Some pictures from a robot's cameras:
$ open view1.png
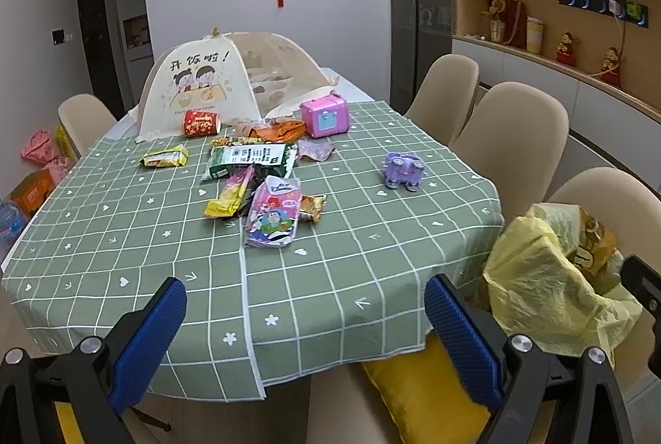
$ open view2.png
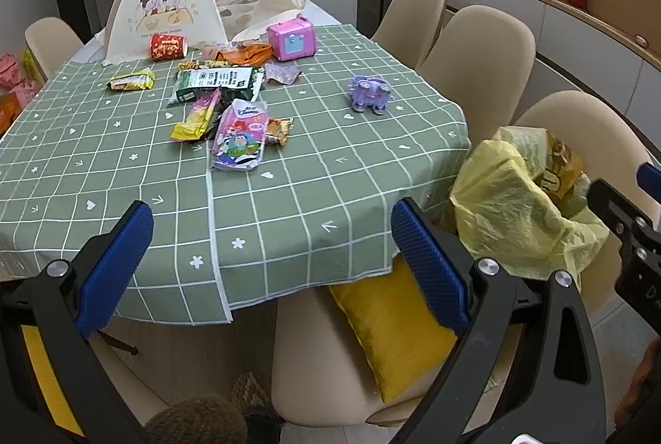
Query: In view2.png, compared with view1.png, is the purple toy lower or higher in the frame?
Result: Higher.
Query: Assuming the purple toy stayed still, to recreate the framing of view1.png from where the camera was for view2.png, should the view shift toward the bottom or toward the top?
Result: Toward the top.
